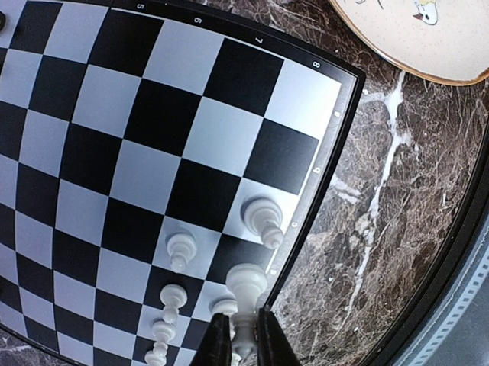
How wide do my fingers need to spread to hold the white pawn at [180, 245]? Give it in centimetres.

About 1.5cm across.

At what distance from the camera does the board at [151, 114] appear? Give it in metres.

That's 0.119m.

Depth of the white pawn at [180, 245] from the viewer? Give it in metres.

0.128m or so.

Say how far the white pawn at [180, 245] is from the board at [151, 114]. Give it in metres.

Roughly 0.067m in a straight line.

